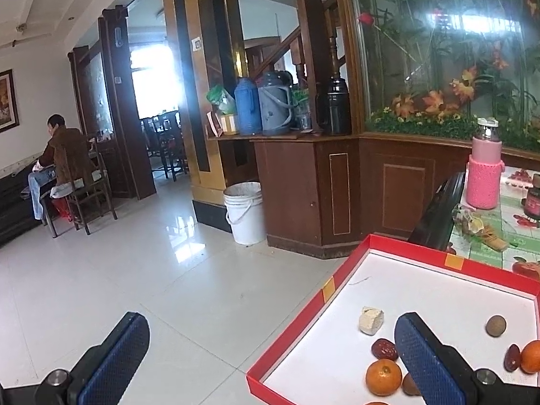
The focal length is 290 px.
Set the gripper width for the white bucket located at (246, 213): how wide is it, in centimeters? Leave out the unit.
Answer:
26.3
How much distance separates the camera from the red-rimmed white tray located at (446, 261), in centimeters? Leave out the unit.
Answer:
32.9
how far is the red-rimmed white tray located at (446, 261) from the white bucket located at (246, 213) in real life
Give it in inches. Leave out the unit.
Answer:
66.3
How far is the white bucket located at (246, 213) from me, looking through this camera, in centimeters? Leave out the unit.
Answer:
195.8
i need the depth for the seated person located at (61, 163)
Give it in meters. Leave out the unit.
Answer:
2.335
